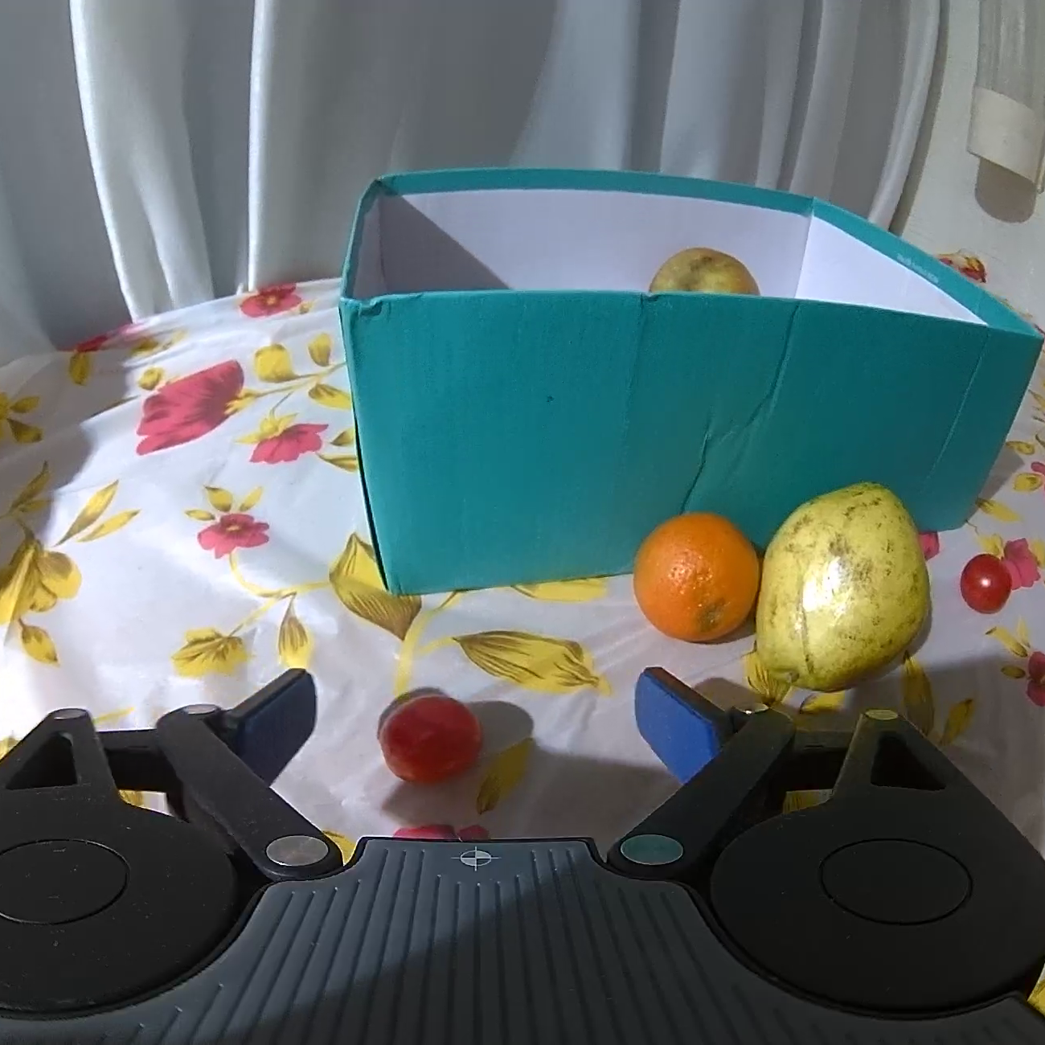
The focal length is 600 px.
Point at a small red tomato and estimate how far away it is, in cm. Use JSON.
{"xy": [430, 738], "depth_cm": 15.2}
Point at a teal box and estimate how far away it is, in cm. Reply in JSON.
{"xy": [633, 435], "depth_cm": 17.2}
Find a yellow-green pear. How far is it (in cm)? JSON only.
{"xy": [844, 589], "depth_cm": 15.0}
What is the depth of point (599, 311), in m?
0.143
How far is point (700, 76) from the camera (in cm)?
37.8
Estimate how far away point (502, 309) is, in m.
0.142
